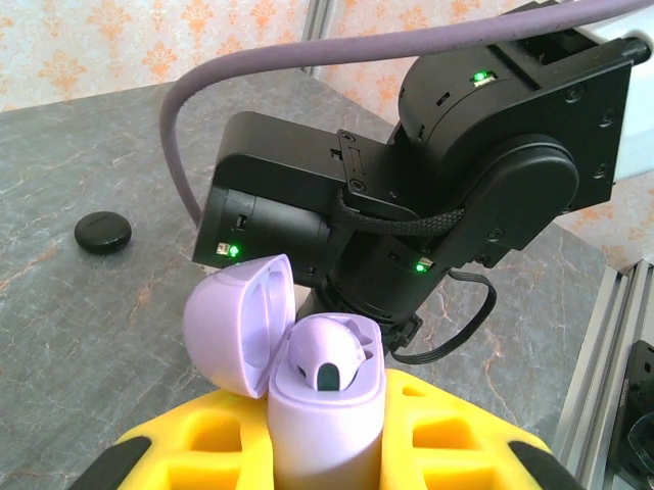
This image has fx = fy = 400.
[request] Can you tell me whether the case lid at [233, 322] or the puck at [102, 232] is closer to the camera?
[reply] The case lid
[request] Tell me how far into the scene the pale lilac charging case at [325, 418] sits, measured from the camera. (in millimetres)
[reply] 60 mm
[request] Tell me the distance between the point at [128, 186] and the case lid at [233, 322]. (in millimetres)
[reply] 457 mm
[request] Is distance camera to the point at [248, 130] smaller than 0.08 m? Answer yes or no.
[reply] No
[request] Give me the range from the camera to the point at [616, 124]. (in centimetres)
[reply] 13.2 cm
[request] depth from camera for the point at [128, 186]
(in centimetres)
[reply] 46.0 cm
